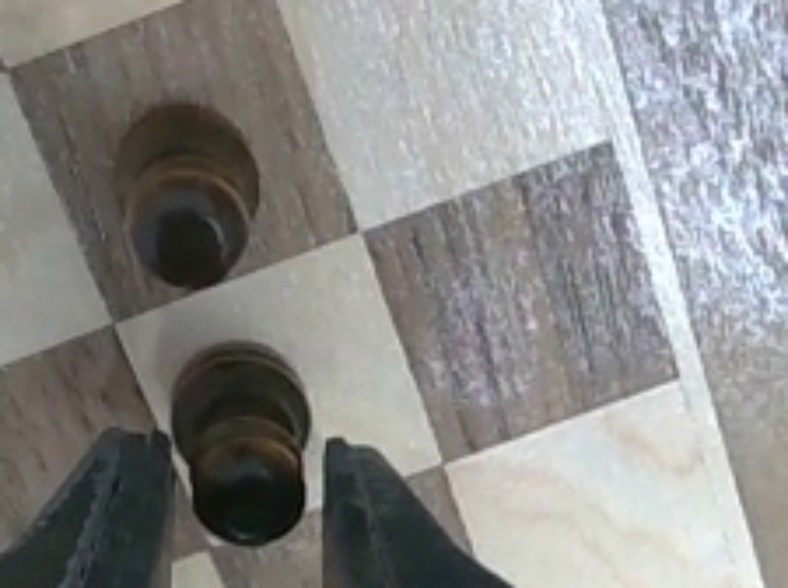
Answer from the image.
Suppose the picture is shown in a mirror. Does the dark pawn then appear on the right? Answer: Yes.
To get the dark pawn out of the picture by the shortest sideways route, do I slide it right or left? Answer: Left.
